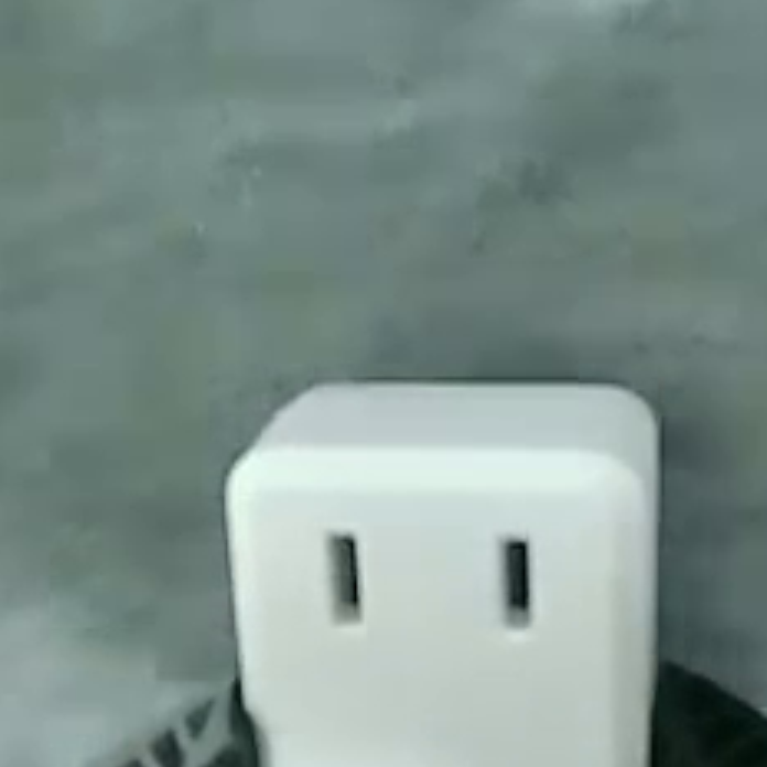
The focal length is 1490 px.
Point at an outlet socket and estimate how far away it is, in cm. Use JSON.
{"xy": [441, 543], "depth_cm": 10.4}
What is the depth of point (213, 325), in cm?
12.1
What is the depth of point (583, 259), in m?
0.117
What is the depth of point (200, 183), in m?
0.118
